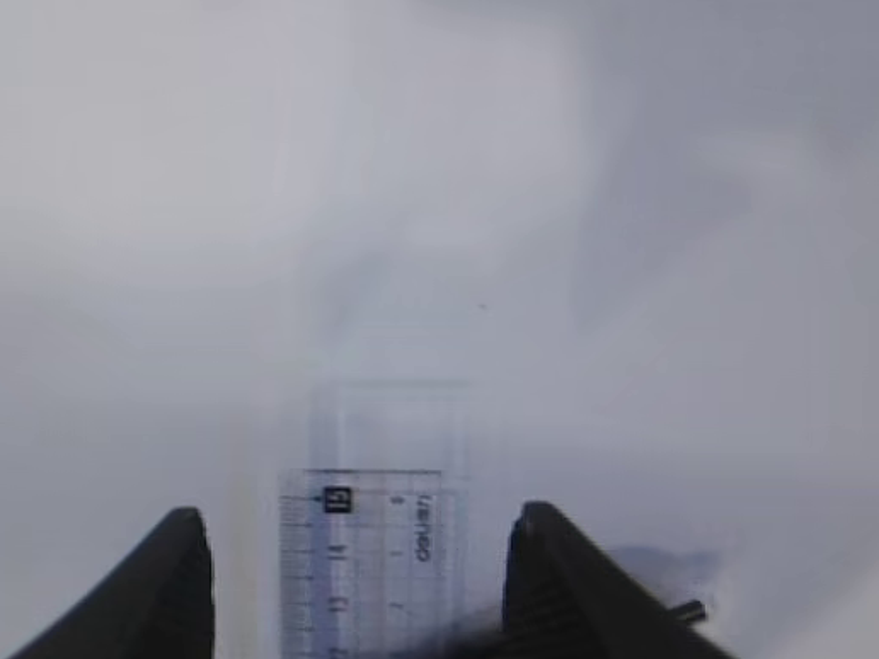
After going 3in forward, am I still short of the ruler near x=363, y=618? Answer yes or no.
No

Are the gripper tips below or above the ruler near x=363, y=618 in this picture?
Above

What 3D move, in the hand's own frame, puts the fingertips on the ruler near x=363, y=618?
0.1in right, 1.7in down and 1.1in forward

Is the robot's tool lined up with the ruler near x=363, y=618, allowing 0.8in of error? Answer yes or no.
No

